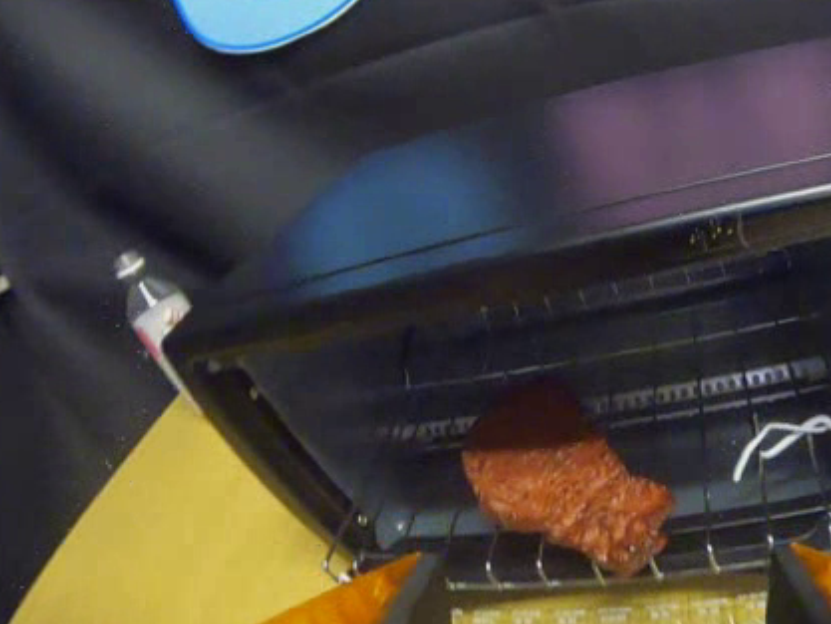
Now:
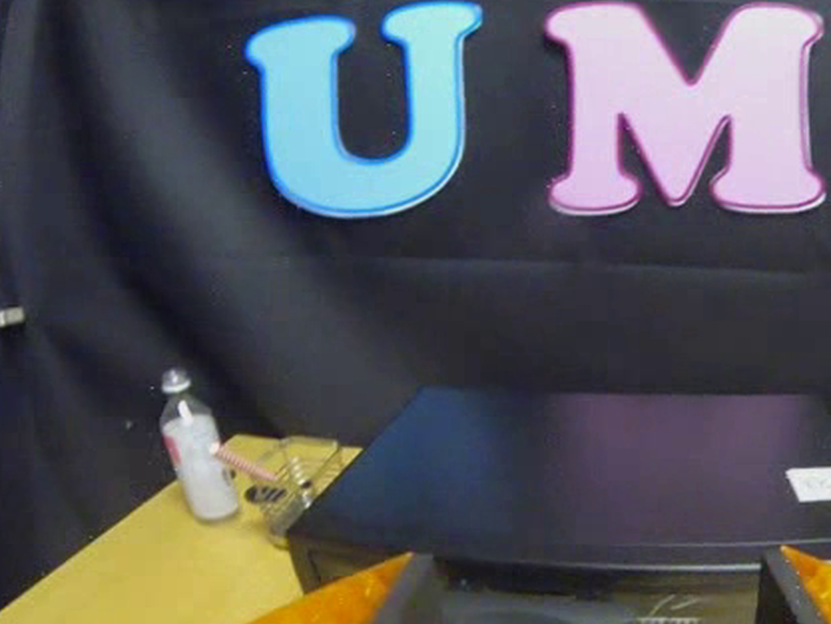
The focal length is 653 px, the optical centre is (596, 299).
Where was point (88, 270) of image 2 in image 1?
[50, 209]
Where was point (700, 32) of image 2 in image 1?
out of view
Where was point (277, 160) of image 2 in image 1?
[195, 18]
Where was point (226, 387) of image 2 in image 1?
[217, 269]
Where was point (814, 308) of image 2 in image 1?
out of view
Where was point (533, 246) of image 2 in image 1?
[492, 12]
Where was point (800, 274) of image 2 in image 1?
out of view
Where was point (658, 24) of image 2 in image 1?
out of view
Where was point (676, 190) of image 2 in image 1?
out of view
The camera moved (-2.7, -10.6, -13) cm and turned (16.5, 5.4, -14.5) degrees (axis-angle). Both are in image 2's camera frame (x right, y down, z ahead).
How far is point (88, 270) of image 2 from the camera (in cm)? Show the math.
In image 1: (50, 209)
Lens distortion: too large to triangulate
Depth ≈ 78.7 cm
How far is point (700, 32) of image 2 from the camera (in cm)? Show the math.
In image 1: out of view, so can't triangulate
Depth ≈ 80.3 cm
